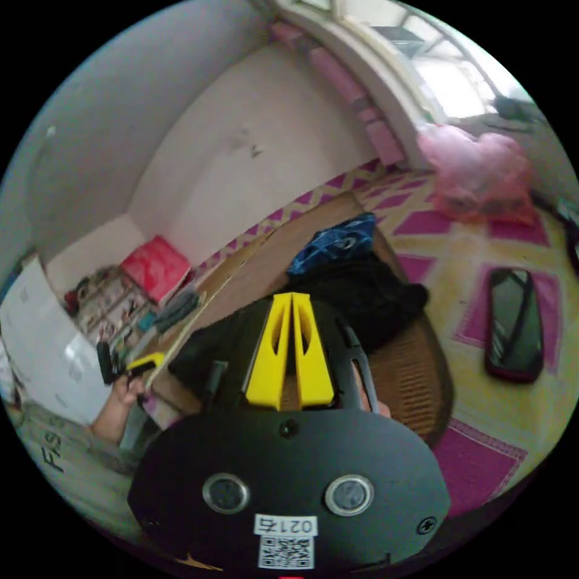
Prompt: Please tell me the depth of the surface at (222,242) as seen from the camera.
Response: About 272.1 cm

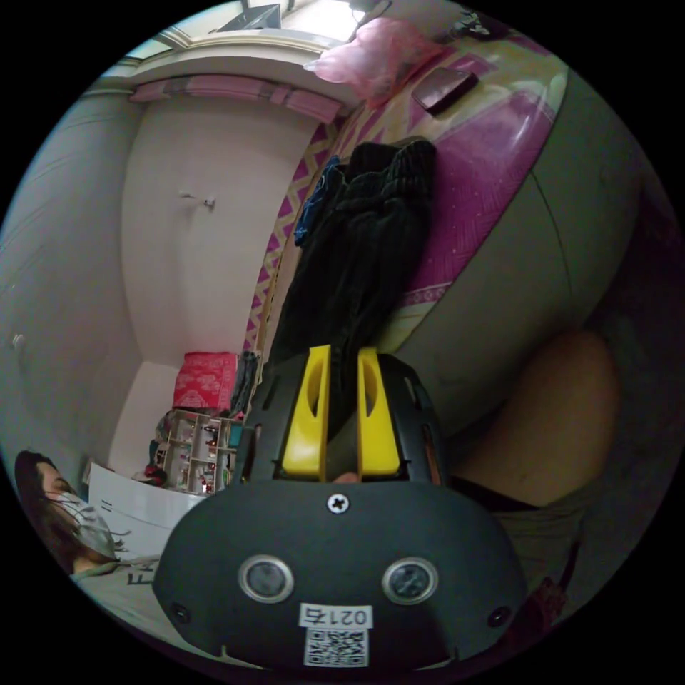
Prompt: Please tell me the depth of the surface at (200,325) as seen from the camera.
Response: About 276.8 cm

